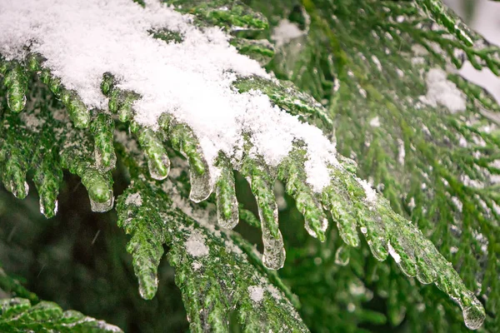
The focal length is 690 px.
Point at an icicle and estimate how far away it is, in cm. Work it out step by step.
Location: (266, 212)
Endpoints: (253, 160), (278, 268)
Size in the image = √((278 - 253)² + (268 - 160)²) = 111 px
Actual size ≈ 3.4 cm
Depth = focal length × actual size / size in the image = 690 × 3.4 / 111 = 21.1 cm
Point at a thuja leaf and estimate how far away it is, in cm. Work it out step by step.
Location: (200, 265)
Endpoints: (118, 199), (307, 330)
Size in the image = √((307 - 118)² + (330 - 199)²) = 230 px
Actual size ≈ 7.7 cm
Depth = focal length × actual size / size in the image = 690 × 7.7 / 230 = 23.1 cm
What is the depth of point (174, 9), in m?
0.25
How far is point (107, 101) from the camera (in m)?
0.22
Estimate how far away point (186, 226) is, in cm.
24.3
